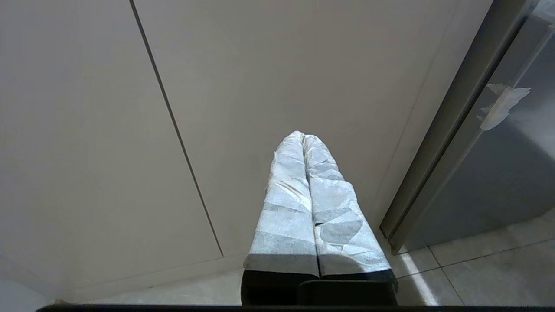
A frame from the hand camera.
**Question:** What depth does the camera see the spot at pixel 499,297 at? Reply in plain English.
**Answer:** In this image, the depth of the spot at pixel 499,297 is roughly 85.5 cm.

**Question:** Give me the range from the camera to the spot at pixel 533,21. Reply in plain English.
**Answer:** The distance between the camera and the spot at pixel 533,21 comes out to 39.8 cm.

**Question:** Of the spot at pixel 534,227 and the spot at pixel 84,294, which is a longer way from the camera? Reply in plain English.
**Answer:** When the spot at pixel 534,227 and the spot at pixel 84,294 are compared by camera distance, the farther is the spot at pixel 534,227.

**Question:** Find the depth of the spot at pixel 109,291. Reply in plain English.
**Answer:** The spot at pixel 109,291 sits 81.2 cm from the camera.

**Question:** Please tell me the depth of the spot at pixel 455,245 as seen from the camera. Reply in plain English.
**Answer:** Seen from the camera, the spot at pixel 455,245 lies at a depth of 94.6 cm.

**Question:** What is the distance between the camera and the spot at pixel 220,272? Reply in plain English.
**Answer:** The range from the camera to the spot at pixel 220,272 is 86.7 cm.

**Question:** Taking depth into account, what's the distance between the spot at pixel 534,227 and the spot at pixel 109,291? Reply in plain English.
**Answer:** From the spot at pixel 534,227 to the spot at pixel 109,291 it is 141.5 cm.

